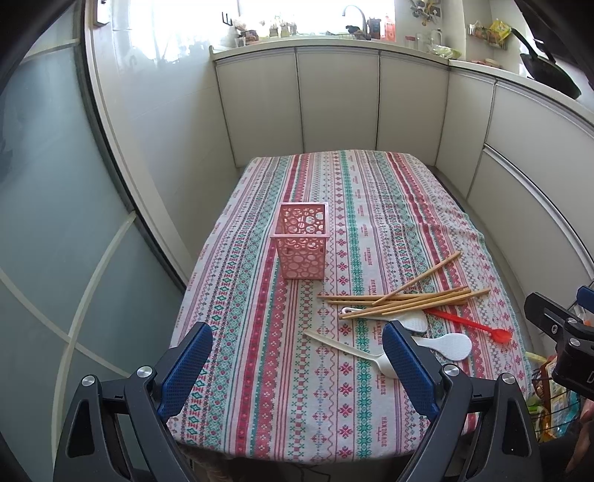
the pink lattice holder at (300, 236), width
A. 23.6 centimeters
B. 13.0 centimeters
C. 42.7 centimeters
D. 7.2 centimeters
D.
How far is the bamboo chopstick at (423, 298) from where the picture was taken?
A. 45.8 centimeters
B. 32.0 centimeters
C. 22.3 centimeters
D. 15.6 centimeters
B.
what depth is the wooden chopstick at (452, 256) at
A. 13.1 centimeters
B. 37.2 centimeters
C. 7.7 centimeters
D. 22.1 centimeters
B.
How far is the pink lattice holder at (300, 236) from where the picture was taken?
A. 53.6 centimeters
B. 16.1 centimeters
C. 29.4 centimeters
C.
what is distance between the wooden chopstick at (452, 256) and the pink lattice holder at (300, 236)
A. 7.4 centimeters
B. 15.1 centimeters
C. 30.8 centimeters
C.
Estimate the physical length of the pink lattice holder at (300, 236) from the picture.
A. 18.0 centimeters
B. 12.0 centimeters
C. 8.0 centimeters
B.
